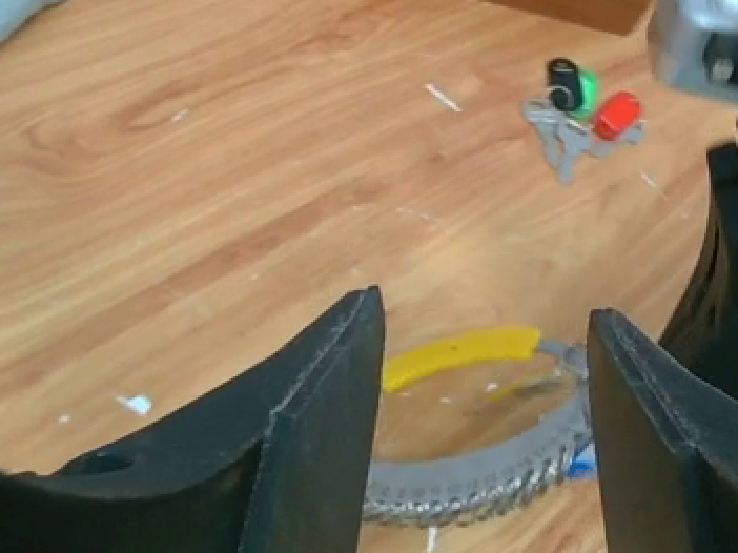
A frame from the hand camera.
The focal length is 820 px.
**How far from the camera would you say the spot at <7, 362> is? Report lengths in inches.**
14.6in.

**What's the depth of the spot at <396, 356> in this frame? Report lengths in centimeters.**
41.0cm.

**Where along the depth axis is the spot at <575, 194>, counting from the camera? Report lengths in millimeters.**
490mm.

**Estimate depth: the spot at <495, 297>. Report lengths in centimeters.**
44.3cm.

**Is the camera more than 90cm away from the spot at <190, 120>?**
No.

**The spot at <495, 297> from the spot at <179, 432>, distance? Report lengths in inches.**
14.3in.

